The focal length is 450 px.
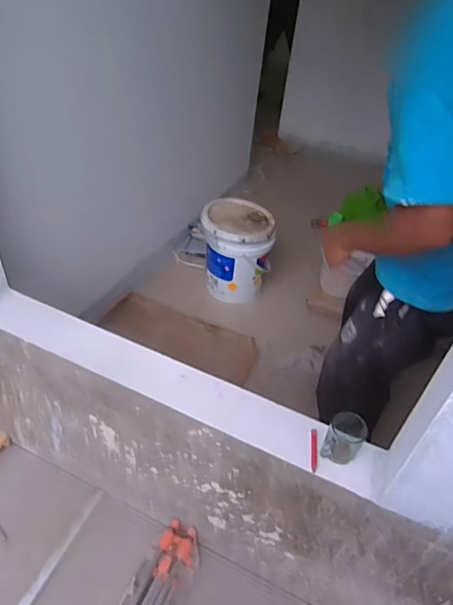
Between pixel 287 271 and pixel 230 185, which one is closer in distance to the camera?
pixel 287 271

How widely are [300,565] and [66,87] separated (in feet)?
5.422

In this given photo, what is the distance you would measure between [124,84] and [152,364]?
4.052ft

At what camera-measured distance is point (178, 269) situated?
2.152 metres

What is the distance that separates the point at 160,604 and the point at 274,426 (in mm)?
622

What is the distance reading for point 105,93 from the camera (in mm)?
1692

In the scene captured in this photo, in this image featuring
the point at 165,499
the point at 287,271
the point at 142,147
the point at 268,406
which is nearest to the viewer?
the point at 268,406

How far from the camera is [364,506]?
0.847 m

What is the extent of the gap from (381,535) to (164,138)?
1686mm

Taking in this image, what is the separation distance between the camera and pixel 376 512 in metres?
0.840

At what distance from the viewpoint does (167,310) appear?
1786 millimetres

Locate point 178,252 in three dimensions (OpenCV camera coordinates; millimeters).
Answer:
(-229, -240, 2143)

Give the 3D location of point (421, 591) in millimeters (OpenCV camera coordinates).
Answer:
(402, 596, 919)

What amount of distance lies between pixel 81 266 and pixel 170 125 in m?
0.731

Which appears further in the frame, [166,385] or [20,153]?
[20,153]

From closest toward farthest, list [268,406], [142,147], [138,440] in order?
[268,406] → [138,440] → [142,147]

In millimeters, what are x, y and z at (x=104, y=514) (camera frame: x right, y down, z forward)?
(-347, 604, 1273)

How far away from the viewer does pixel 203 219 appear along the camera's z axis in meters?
1.759

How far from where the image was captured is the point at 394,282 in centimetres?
91.1

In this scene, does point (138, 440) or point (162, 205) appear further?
point (162, 205)

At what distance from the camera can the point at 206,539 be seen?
1.219 m

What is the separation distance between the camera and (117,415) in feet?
3.517

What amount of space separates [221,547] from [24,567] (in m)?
0.515
